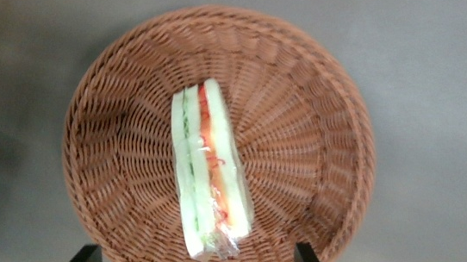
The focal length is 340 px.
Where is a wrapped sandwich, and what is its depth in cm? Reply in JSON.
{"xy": [209, 172], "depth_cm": 27.0}
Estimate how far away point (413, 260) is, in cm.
37.9
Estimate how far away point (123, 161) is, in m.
0.362
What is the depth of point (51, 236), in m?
0.391
